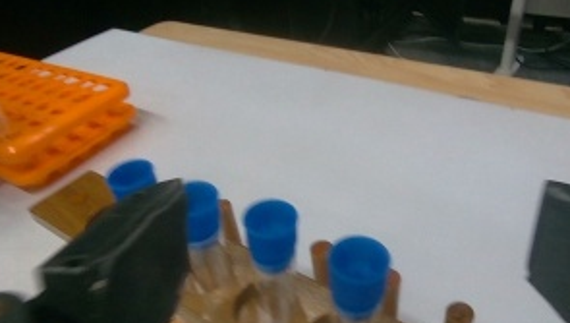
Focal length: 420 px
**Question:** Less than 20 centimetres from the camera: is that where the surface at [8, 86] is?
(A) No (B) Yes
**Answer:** A

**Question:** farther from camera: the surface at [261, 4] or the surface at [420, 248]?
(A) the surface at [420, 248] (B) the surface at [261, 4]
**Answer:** B

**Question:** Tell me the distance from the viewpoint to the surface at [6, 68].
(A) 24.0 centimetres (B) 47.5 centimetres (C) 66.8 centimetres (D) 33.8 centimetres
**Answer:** B

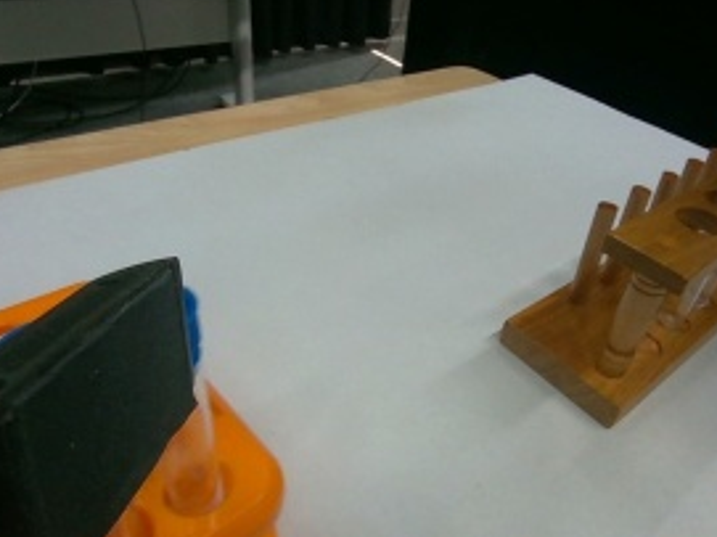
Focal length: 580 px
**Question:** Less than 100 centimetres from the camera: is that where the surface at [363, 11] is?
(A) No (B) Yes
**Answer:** A

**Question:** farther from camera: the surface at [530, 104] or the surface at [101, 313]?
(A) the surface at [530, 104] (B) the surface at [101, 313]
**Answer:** A

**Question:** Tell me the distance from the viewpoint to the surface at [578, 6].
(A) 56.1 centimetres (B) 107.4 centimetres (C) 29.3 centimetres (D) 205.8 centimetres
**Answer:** B

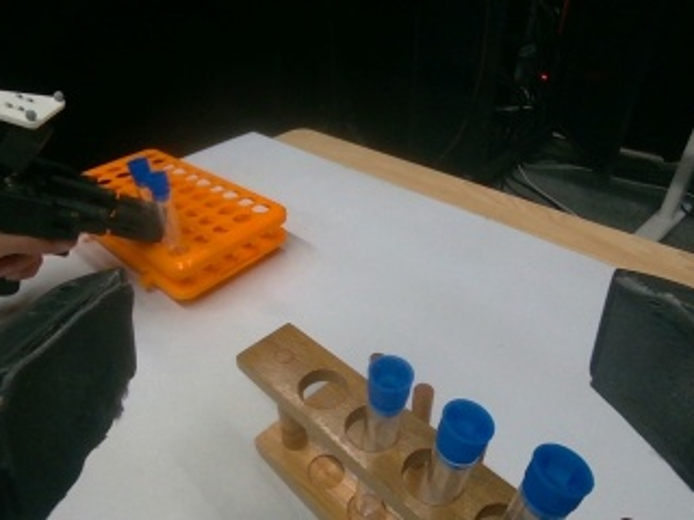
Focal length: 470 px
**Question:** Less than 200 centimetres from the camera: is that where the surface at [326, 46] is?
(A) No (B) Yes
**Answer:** B

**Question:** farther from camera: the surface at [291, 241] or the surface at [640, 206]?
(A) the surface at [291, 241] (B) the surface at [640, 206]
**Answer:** B

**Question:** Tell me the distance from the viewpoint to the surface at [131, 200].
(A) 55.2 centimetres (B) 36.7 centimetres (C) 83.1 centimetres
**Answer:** B

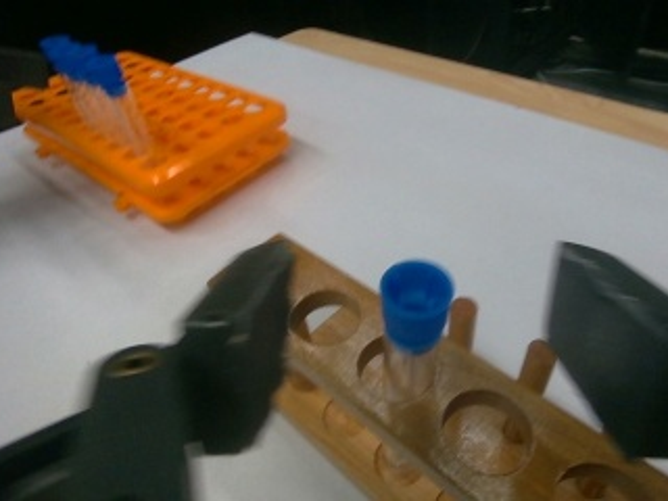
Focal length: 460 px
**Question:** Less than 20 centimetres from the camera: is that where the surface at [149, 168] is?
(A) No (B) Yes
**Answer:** A

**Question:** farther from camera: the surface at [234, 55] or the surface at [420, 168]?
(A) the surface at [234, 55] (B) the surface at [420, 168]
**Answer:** A

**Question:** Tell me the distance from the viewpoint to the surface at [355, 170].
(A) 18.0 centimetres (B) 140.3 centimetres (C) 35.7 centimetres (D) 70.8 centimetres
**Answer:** C

